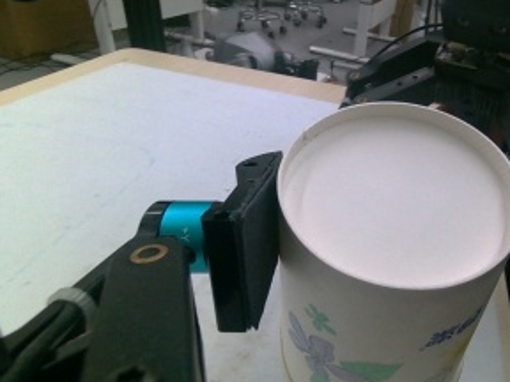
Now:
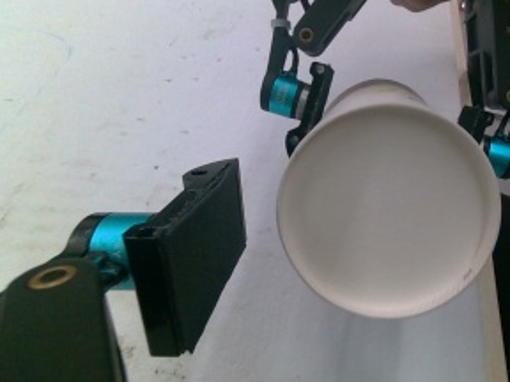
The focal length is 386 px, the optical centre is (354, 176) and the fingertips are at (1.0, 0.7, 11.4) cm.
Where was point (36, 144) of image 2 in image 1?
[110, 230]
